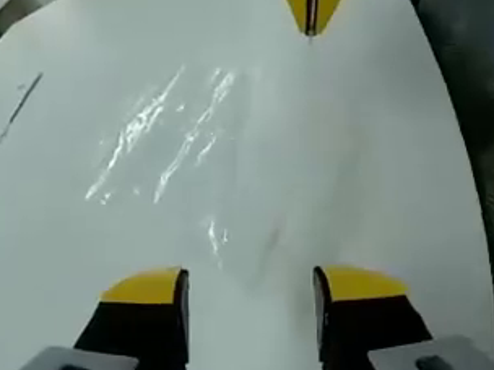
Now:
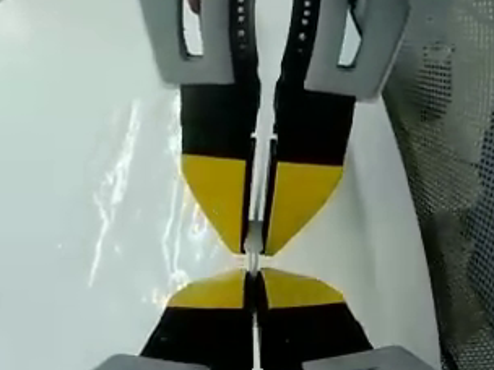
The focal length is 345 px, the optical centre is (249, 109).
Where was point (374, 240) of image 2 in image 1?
[429, 190]
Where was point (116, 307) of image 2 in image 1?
[162, 244]
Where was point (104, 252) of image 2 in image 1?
[161, 192]
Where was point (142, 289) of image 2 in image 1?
[194, 227]
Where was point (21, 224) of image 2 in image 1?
[75, 169]
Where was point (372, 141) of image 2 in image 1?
[430, 108]
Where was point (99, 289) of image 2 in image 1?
[148, 227]
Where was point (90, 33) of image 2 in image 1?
[167, 16]
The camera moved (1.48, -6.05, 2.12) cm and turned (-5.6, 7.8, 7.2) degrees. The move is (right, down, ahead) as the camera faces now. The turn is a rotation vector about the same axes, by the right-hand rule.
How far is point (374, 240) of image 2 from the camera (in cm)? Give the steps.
Same point in image 1: (429, 190)
Lens distortion: too large to triangulate
Estimated depth ≈ 18.6 cm
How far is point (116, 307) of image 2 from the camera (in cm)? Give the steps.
Same point in image 1: (162, 244)
Lens distortion: too large to triangulate
Estimated depth ≈ 20.8 cm
